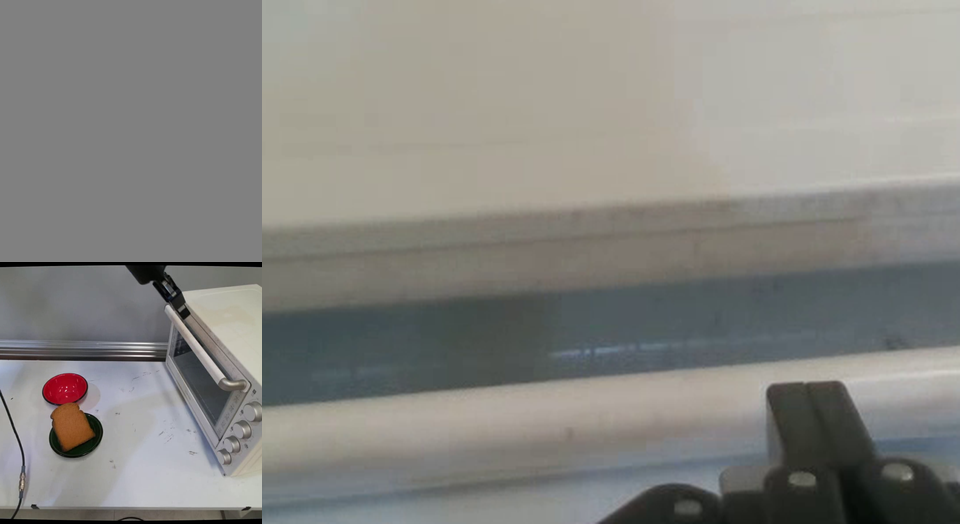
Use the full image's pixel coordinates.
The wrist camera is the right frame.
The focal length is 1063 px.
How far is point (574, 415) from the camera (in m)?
0.26
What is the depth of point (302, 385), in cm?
53.7
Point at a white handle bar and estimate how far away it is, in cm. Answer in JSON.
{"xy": [409, 437], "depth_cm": 25.4}
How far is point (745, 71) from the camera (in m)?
0.29
